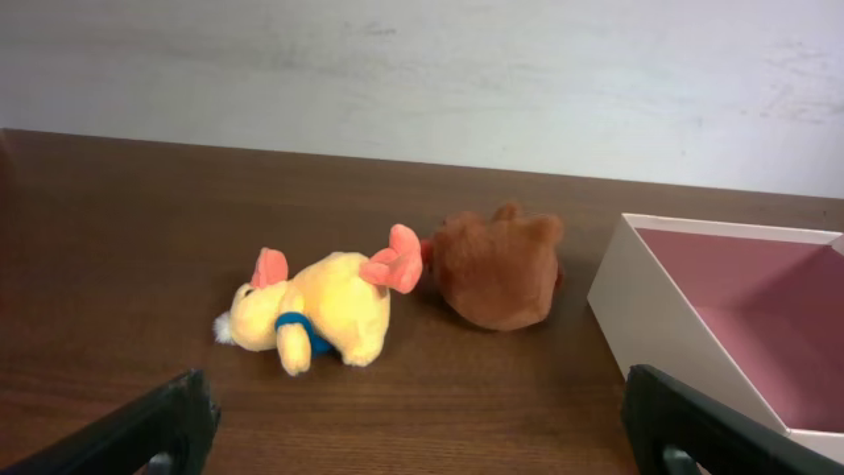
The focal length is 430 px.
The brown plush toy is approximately 97 millimetres in width.
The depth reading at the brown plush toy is 328 millimetres.
